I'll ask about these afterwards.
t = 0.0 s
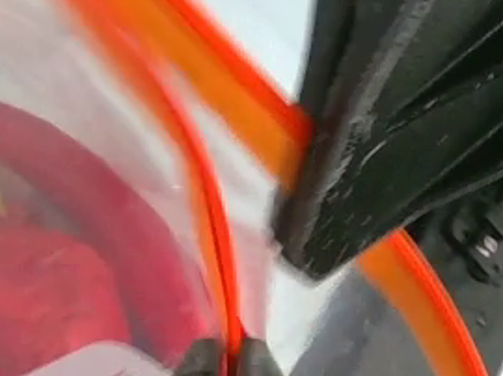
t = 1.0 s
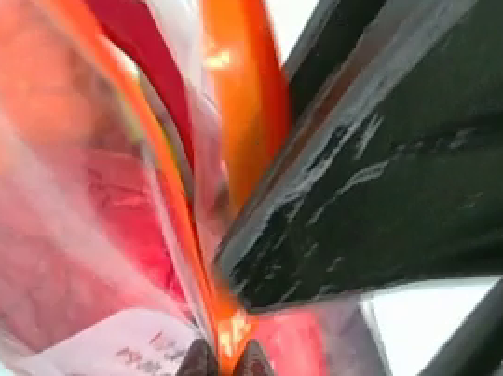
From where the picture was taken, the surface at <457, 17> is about 0.09 meters away.
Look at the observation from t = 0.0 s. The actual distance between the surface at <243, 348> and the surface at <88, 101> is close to 0.27 meters.
